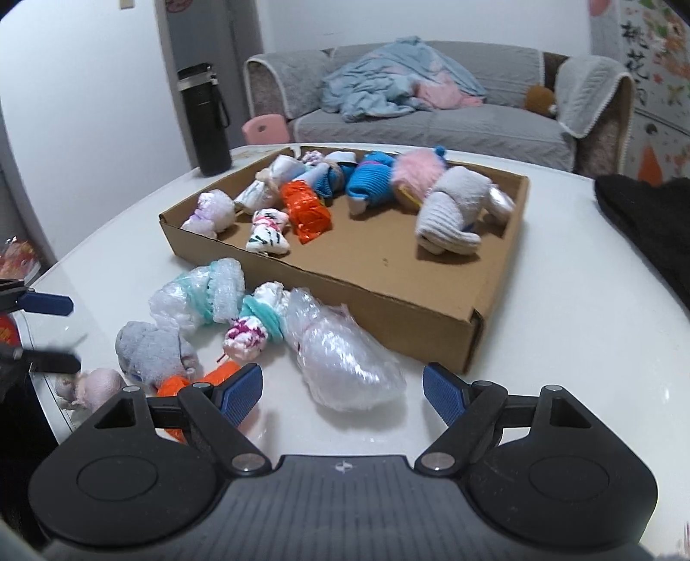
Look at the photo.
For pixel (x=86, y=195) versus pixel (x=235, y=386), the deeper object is pixel (x=86, y=195).
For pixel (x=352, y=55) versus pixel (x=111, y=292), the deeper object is pixel (x=352, y=55).
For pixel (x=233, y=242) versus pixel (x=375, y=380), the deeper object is pixel (x=233, y=242).
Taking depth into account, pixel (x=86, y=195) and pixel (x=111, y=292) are 116.4 centimetres apart.
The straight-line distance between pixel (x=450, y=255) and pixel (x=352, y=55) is 177.3 centimetres.
